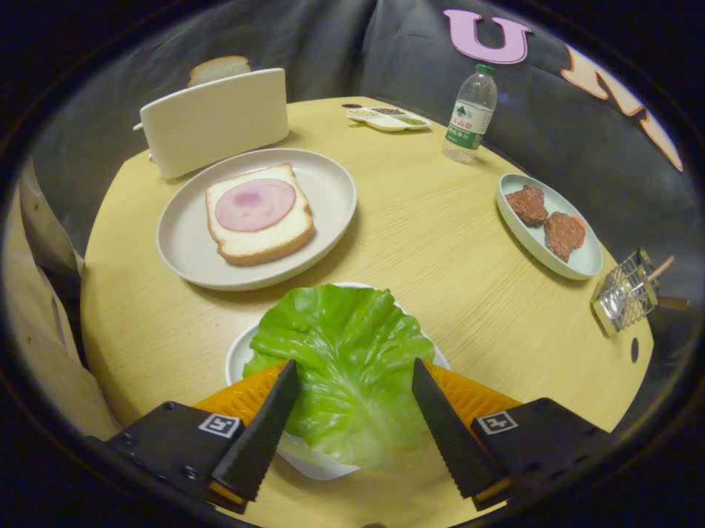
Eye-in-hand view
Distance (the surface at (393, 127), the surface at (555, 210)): 33.6 cm
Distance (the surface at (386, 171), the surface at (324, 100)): 51.6 cm
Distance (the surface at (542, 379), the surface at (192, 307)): 33.1 cm
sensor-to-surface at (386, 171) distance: 31.0 cm
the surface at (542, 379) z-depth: 14.6 cm
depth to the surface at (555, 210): 28.3 cm
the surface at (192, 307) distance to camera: 17.5 cm
